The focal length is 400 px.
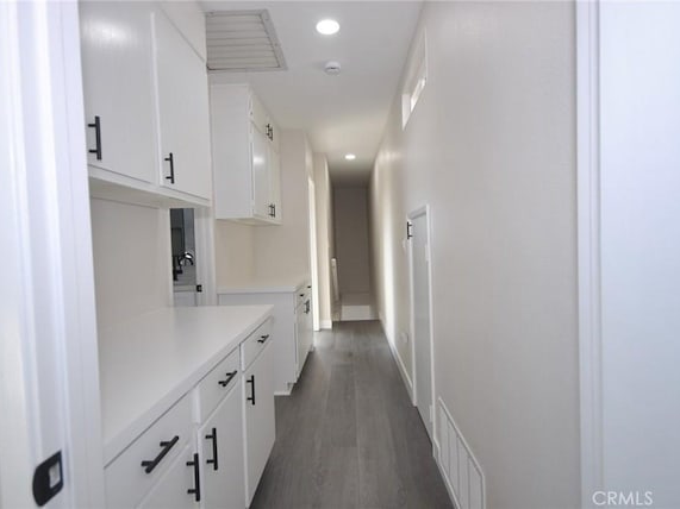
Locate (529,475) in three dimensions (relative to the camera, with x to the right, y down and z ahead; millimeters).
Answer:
(517, 603, 1104)

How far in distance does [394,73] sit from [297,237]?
7.17 feet

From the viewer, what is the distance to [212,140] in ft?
10.6

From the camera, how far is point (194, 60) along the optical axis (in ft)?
6.43

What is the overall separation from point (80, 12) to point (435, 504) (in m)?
2.35

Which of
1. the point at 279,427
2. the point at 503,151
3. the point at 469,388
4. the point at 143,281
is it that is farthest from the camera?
the point at 279,427

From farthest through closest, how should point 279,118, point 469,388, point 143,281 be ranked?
1. point 279,118
2. point 143,281
3. point 469,388

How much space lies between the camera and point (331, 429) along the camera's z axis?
2.76m

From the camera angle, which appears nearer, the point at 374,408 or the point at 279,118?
the point at 374,408

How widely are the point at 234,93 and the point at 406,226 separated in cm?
175

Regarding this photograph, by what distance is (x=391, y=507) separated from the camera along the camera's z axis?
1944mm

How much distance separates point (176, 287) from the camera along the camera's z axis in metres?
3.03

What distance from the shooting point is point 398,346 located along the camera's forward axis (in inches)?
163

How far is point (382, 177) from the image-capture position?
521 centimetres

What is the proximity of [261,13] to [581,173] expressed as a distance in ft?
7.08

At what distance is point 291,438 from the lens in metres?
2.65

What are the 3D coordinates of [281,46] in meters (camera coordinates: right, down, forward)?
(-0.39, -1.40, 2.73)

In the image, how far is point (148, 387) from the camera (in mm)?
1054

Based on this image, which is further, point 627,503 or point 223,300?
point 223,300

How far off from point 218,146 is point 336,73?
109cm

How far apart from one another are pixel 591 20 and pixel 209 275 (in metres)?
2.77

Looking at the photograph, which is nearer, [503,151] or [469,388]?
[503,151]

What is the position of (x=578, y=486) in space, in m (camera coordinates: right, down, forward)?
(0.50, 0.49, 0.85)
